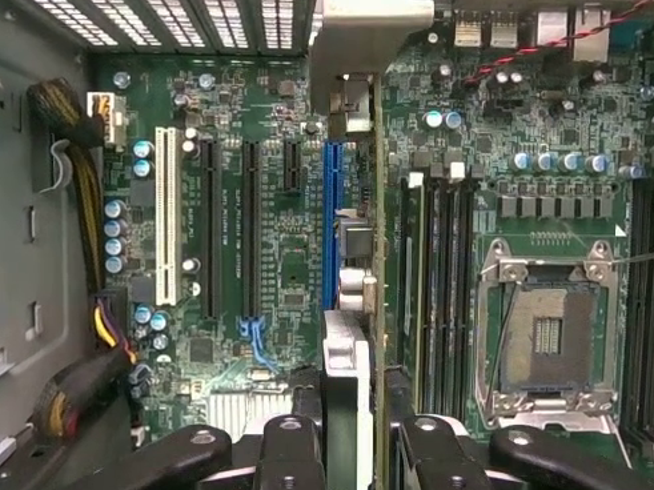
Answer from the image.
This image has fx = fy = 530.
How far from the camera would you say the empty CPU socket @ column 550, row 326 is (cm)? 28.4
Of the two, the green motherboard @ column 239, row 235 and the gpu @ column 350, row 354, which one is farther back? green motherboard
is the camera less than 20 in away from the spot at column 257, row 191 yes
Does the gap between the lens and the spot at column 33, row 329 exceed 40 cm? no
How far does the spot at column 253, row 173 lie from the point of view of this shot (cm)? 25.9
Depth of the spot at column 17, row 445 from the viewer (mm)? 189
